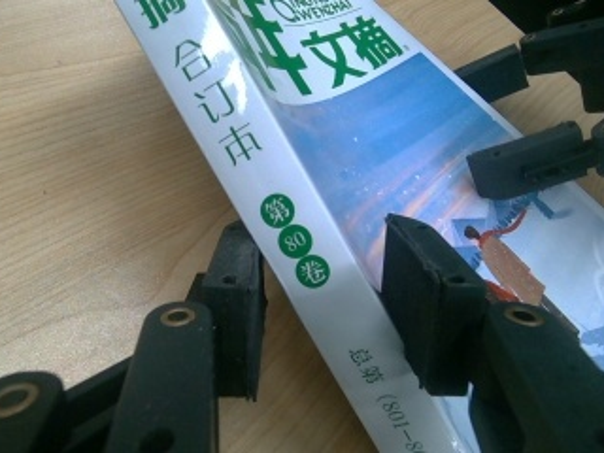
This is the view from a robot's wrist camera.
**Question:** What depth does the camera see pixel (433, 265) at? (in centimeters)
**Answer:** Approximately 7.8 centimeters.

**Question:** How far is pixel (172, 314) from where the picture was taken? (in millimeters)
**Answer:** Approximately 68 millimeters.

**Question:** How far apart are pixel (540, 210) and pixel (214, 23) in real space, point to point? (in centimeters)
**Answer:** Approximately 17.4 centimeters.

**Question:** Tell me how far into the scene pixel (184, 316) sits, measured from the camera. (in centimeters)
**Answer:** Approximately 6.9 centimeters.

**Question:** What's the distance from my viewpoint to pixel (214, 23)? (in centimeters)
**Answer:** Approximately 8.5 centimeters.

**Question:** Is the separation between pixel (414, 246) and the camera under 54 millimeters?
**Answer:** No.

